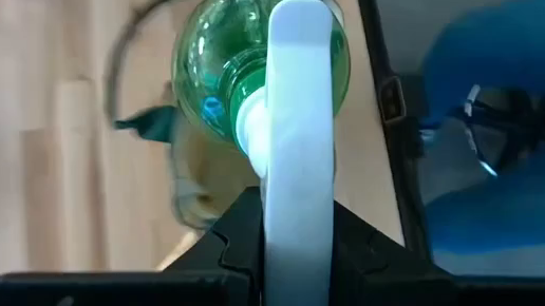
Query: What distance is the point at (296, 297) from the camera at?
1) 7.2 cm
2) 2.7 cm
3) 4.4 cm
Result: 1
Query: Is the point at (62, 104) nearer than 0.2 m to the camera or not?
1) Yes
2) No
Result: 2
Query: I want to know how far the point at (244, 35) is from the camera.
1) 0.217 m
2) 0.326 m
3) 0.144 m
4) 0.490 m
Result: 3
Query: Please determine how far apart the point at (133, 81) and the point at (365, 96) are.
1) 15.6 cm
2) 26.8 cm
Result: 2
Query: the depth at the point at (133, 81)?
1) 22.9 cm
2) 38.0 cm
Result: 2
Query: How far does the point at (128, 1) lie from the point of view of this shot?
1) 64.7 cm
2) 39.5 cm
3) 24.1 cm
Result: 2
